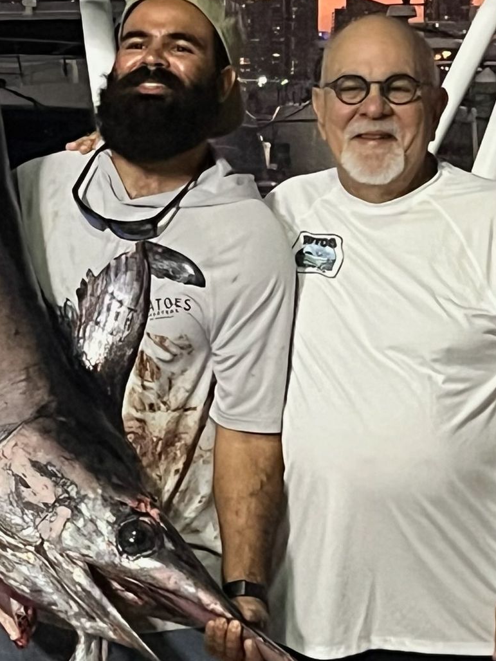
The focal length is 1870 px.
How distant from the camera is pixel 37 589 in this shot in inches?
63.1

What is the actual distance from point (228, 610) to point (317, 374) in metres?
0.58

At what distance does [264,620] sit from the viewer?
6.75 feet

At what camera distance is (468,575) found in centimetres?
222

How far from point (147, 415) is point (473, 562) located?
44 cm

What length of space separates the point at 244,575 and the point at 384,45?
2.13 feet

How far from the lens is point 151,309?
2.02m

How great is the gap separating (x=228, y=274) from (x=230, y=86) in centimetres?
21

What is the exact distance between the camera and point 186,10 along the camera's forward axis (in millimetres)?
2052

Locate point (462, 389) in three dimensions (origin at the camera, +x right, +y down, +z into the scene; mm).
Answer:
(246, 67, 2179)

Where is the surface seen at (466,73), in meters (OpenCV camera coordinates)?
(0.27, -0.32, 2.32)

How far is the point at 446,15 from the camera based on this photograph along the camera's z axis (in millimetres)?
2342

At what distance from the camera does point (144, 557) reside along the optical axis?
5.19 ft

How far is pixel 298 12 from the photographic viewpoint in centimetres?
229

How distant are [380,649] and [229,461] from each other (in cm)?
32

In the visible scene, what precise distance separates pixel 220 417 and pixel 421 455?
0.82 feet

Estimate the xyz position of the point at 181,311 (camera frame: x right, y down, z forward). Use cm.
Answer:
(-7, -2, 203)

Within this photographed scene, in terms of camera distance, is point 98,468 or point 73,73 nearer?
point 98,468

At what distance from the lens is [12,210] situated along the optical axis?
1.57 meters

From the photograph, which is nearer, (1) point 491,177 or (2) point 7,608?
(2) point 7,608

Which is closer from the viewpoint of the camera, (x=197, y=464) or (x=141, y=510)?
(x=141, y=510)
